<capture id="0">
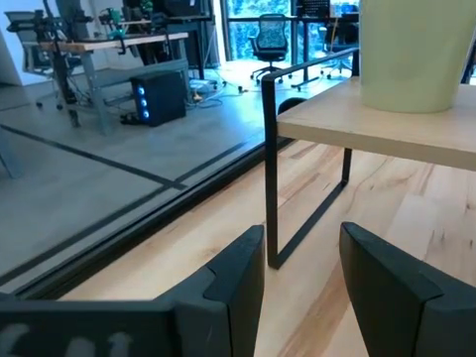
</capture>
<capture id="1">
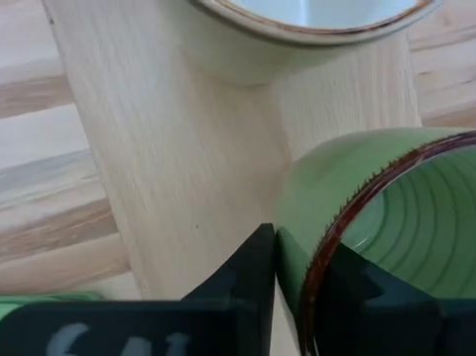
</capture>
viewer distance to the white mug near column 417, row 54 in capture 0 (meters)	0.22
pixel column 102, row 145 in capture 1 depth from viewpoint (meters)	0.18
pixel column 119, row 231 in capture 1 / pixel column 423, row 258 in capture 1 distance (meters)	0.16
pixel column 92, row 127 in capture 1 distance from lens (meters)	0.18
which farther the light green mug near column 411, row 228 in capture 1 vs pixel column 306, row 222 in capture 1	light green mug near column 411, row 228 in capture 1
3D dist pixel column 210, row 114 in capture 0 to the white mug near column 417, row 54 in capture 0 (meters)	3.54
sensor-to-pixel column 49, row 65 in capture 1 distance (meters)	0.30
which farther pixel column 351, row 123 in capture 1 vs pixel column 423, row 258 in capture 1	pixel column 351, row 123 in capture 1
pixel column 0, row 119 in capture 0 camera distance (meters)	3.94
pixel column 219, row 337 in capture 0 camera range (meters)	0.05
